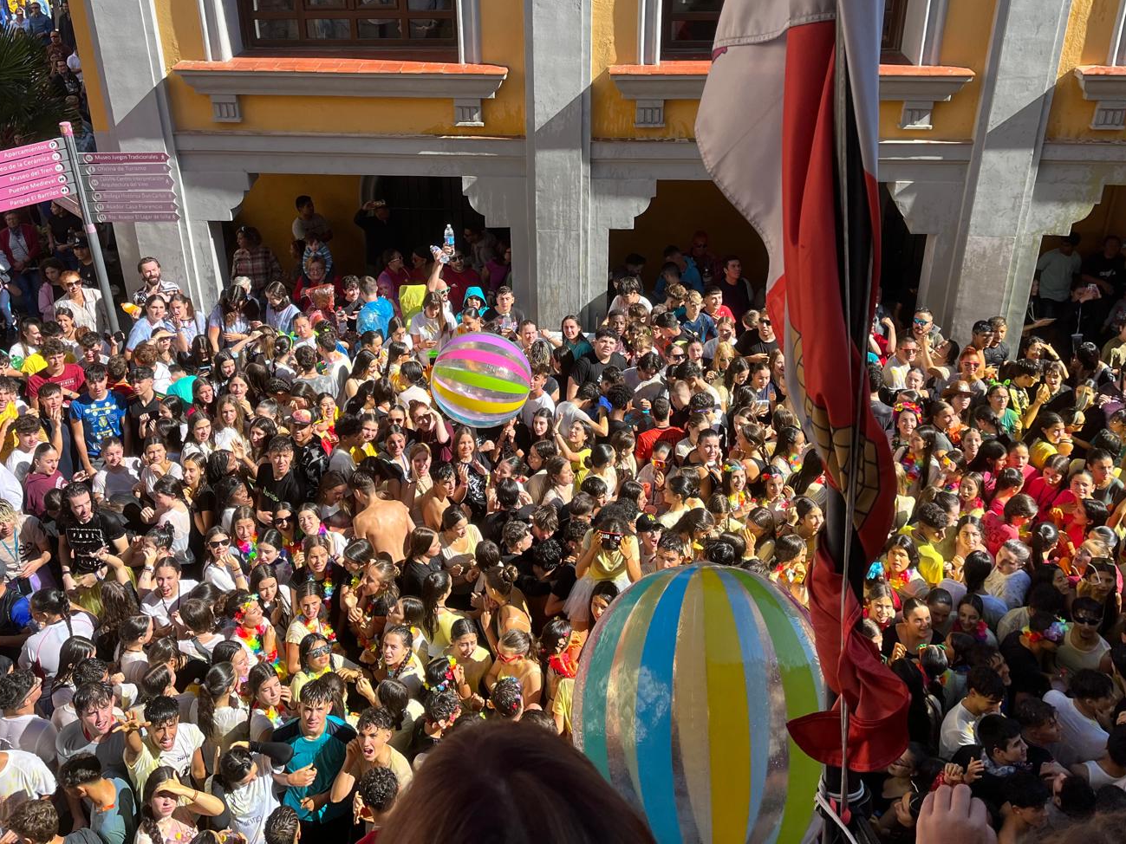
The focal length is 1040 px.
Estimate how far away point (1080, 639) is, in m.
5.312
